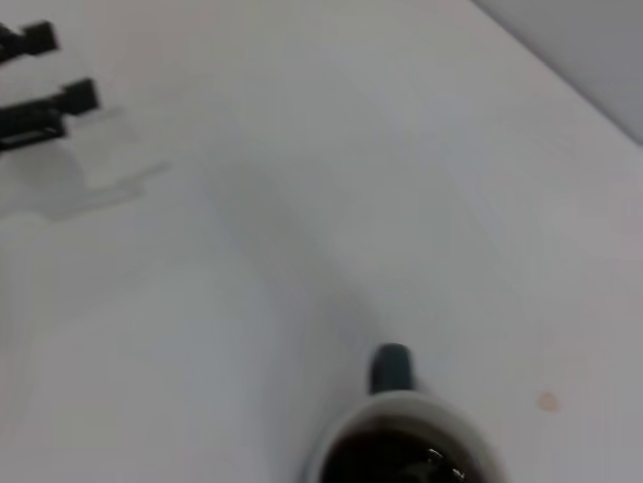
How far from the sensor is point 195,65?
0.488 metres

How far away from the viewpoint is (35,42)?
371 millimetres

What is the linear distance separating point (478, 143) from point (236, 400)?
0.262 m

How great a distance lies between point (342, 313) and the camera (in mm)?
366

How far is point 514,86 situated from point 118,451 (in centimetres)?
39.7

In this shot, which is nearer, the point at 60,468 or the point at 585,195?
the point at 60,468

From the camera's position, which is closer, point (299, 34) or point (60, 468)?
point (60, 468)

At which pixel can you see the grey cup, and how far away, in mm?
(397, 443), 299 mm

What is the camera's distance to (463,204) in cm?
42.2

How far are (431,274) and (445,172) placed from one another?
9.0 cm

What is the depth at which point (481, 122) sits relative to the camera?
1.549ft

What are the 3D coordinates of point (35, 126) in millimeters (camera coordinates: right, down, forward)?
(-155, -62, 326)

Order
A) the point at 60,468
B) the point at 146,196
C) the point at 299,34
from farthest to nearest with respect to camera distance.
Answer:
1. the point at 299,34
2. the point at 146,196
3. the point at 60,468

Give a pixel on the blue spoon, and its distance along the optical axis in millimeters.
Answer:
(434, 462), 296 millimeters

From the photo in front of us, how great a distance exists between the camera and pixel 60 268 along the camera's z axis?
1.217 feet

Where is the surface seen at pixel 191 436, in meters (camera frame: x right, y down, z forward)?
(-0.071, 0.100, 0.318)

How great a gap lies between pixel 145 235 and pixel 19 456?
0.470ft

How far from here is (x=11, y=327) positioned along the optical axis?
13.63 inches

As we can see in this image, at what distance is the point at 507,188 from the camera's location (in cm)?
43.5
